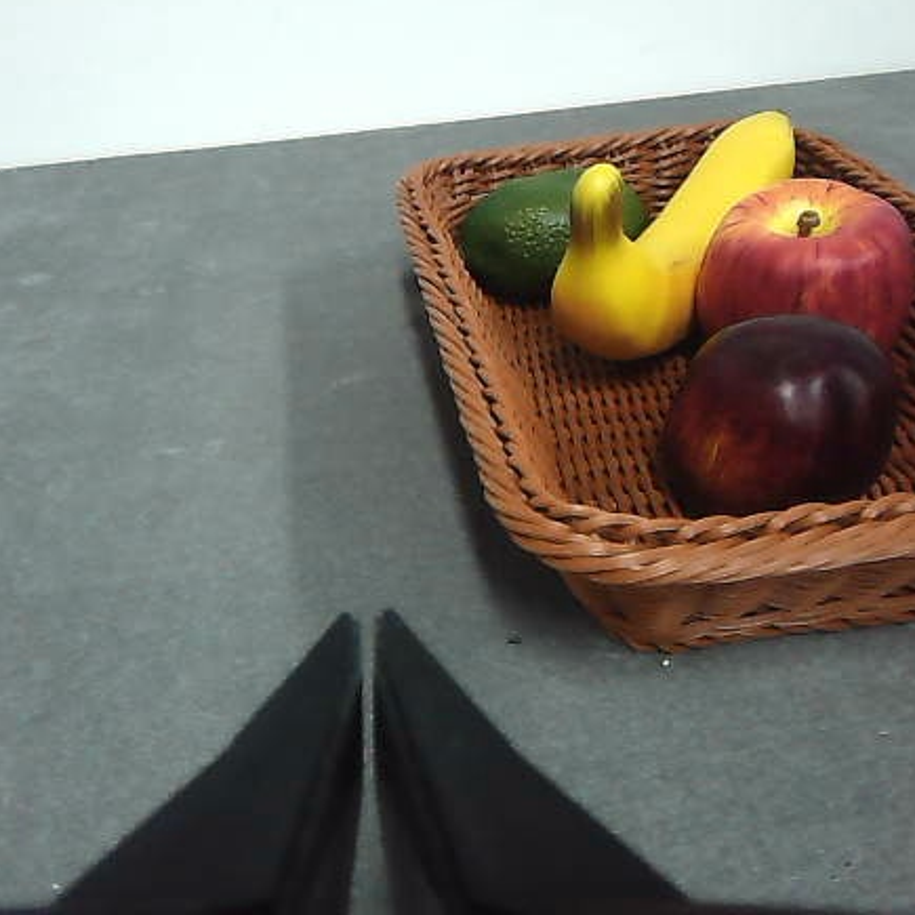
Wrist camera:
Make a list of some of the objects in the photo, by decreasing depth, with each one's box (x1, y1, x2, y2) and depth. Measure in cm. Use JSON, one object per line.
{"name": "green avocado", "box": [459, 168, 648, 301], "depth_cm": 40.7}
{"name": "red apple", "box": [696, 179, 915, 351], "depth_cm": 31.0}
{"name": "red apple", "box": [658, 316, 896, 515], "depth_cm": 26.0}

